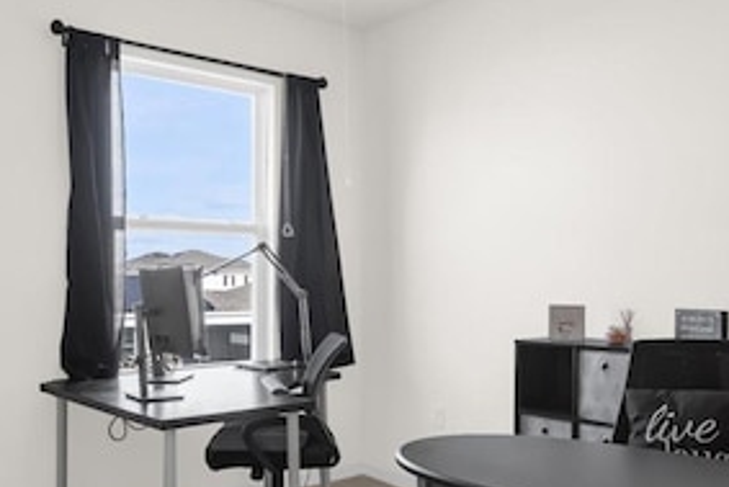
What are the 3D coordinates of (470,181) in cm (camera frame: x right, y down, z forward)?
(60, -34, 440)

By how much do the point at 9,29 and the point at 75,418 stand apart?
6.19 ft

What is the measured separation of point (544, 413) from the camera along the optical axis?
3660mm

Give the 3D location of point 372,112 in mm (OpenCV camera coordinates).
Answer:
(58, -831, 5061)

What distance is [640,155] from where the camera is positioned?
11.7 feet

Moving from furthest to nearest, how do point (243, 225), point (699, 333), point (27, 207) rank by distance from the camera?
point (243, 225) > point (27, 207) > point (699, 333)

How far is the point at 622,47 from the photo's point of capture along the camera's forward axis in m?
3.68

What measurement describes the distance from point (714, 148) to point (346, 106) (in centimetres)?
242

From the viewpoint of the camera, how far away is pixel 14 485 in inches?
144

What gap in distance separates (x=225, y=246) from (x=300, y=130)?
818 mm

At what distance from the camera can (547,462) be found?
175 centimetres

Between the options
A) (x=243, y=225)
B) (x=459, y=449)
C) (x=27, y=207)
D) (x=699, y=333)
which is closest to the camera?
(x=459, y=449)

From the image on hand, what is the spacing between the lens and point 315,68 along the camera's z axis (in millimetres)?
4893

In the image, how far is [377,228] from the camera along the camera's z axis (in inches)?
197

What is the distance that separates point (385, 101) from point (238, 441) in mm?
2418

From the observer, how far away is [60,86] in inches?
154

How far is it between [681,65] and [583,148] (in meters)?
0.59

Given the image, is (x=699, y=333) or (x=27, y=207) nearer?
(x=699, y=333)

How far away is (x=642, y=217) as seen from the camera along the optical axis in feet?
11.7

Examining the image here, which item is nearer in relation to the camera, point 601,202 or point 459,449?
point 459,449

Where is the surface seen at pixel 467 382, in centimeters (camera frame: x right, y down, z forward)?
(58, 79, 433)

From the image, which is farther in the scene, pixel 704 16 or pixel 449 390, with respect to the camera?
pixel 449 390

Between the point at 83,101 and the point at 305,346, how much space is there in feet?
5.52
